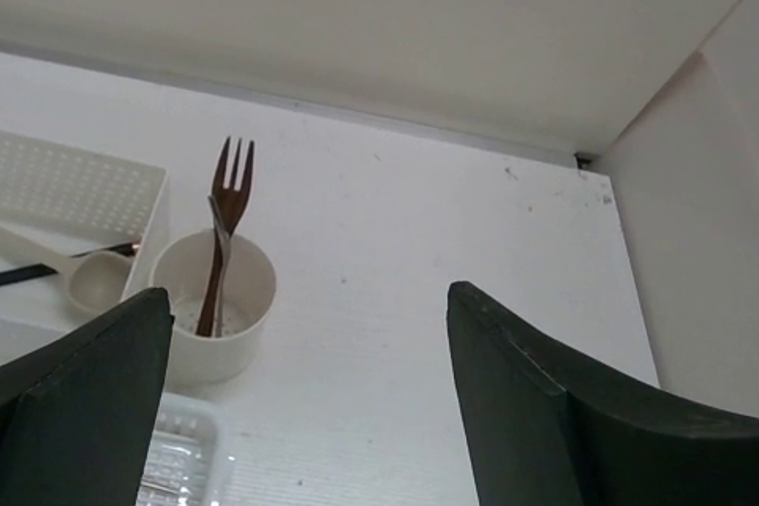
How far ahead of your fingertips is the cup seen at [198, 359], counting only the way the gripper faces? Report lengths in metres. ~0.096 m
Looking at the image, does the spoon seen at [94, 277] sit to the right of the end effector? Nope
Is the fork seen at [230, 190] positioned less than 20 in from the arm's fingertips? Yep
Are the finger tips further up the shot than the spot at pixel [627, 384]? Yep
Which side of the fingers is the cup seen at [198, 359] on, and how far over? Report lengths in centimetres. Left: 7.4 cm
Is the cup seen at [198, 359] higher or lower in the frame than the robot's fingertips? Lower
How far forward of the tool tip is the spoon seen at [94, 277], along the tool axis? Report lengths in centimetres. ~15.9 cm
